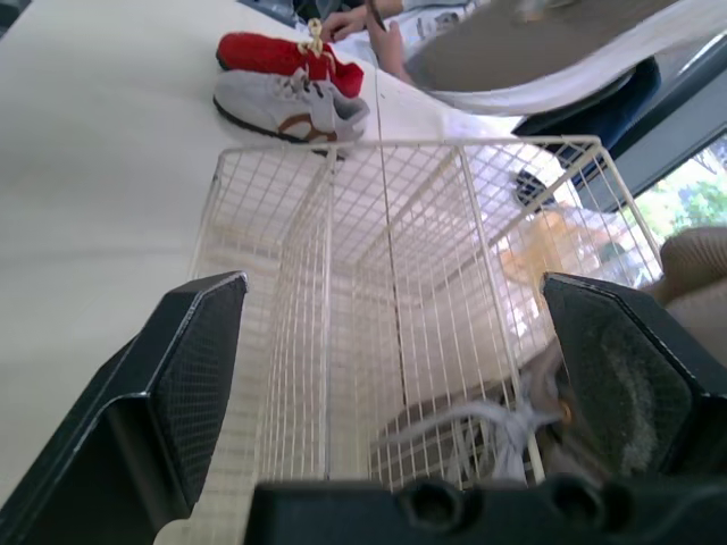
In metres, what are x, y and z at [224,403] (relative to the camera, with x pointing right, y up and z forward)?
(-0.028, -0.026, 0.087)

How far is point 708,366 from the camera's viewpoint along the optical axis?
62 mm

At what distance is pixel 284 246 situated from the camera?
360mm

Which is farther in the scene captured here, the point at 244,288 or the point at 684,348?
the point at 244,288

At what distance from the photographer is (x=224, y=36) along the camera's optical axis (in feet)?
1.426

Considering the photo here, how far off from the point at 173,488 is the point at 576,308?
7.9 centimetres

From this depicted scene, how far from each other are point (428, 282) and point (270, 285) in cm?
14.0

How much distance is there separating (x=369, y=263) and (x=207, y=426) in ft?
1.027

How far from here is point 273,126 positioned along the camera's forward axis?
428 millimetres

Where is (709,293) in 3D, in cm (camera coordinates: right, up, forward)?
(8.3, -0.5, 10.6)

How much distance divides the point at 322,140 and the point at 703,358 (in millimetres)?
417

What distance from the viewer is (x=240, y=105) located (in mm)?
422

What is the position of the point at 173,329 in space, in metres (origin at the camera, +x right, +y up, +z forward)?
(-0.030, -0.009, 0.067)

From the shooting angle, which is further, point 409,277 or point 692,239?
point 409,277

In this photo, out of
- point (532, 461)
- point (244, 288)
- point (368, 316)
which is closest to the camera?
point (244, 288)

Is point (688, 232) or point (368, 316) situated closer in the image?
point (688, 232)

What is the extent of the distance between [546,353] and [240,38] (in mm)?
419

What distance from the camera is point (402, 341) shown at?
0.355 m

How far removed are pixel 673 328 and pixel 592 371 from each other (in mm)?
17

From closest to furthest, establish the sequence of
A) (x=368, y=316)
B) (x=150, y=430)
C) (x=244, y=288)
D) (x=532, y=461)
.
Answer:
(x=150, y=430)
(x=244, y=288)
(x=532, y=461)
(x=368, y=316)

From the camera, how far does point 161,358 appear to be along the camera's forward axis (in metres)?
0.062

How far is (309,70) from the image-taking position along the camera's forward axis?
0.424 m

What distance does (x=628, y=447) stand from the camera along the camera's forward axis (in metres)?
0.071
